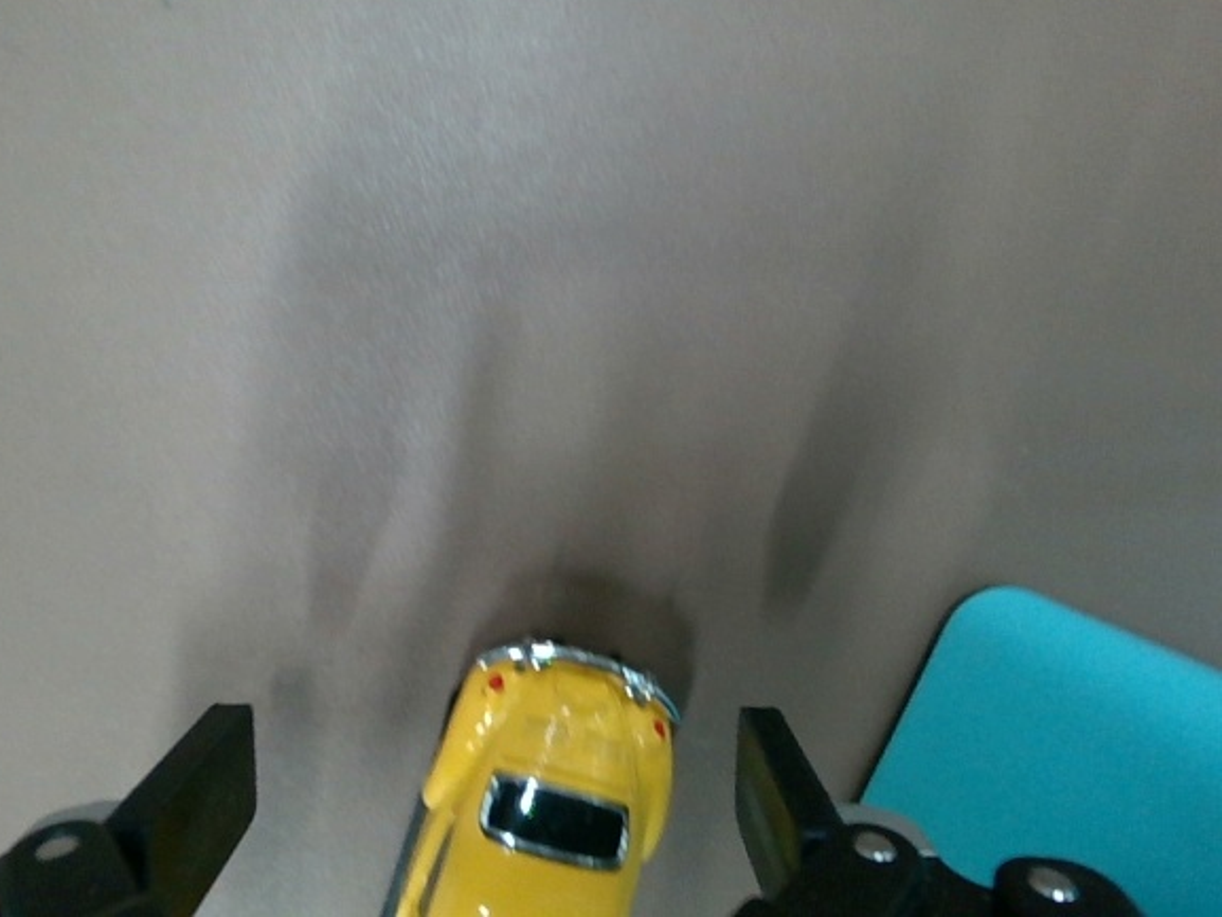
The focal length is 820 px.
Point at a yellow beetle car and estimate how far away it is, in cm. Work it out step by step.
Pixel: (547, 790)
Edges: (432, 765), (659, 839)
Span in the image = sqrt((659 - 432)^2 + (839 - 765)^2) = 239 px
Real span: about 4.4 cm
Distance from the camera = focal length * real span / span in the image = 820 * 4.4 / 239 = 15.1 cm
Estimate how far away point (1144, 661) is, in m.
0.169
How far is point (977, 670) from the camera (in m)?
0.168
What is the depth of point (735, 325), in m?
0.163
